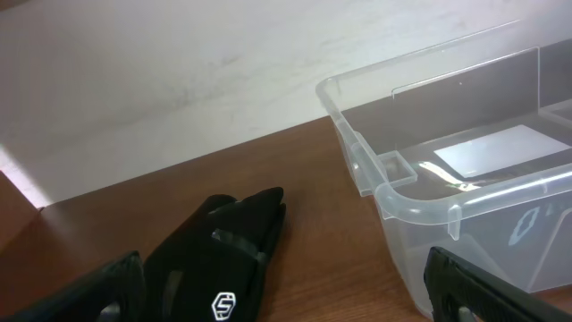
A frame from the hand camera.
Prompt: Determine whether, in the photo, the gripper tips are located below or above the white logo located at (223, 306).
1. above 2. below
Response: 1

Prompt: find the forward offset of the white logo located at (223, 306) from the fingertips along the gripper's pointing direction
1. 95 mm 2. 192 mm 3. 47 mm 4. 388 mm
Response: 1

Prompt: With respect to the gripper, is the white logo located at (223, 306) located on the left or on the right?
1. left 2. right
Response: 1

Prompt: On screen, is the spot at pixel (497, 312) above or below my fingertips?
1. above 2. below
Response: 2

